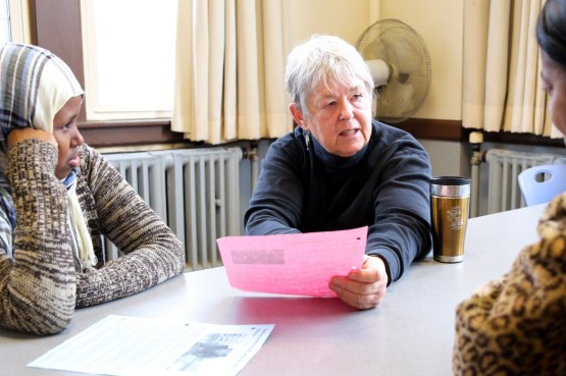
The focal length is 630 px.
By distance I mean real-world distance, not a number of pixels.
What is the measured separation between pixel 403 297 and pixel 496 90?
220 centimetres

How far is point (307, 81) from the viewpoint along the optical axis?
172 centimetres

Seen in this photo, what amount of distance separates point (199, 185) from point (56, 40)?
0.95 metres

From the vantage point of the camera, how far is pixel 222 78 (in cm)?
320

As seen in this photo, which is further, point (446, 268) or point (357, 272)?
point (446, 268)

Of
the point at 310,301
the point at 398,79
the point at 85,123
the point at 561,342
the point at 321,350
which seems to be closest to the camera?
the point at 561,342

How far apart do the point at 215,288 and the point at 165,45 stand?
215cm

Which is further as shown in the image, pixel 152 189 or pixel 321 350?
pixel 152 189

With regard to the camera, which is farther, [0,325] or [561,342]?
[0,325]

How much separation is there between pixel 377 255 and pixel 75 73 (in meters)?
2.04

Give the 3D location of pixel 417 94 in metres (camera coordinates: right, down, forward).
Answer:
(0.72, -0.50, 3.37)

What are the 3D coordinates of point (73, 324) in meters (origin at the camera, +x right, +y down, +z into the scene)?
(-0.38, 0.25, 1.19)

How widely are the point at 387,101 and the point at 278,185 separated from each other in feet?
6.22

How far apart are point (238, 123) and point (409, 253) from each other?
6.67 ft

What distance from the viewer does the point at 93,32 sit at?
297cm

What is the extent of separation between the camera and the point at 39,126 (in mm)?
1326

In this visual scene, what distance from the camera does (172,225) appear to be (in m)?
3.24

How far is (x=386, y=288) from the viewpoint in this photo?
4.12 ft

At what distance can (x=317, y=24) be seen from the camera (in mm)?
3677

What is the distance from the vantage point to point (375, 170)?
1.71 m

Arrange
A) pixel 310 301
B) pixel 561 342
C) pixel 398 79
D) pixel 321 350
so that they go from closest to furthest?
pixel 561 342 → pixel 321 350 → pixel 310 301 → pixel 398 79

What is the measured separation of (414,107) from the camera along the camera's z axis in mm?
3410

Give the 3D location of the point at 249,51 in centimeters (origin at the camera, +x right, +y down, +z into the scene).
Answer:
(-17, -69, 321)
